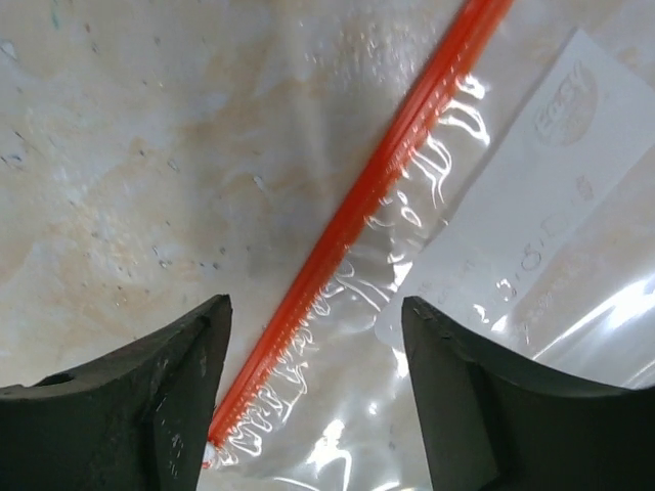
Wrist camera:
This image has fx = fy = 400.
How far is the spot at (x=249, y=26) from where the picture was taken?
12.1 cm

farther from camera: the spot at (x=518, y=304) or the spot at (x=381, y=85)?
The spot at (x=518, y=304)

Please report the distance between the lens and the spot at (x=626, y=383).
20.4 cm

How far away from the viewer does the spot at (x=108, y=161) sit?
13.8 cm

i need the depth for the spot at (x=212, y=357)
12.3 cm

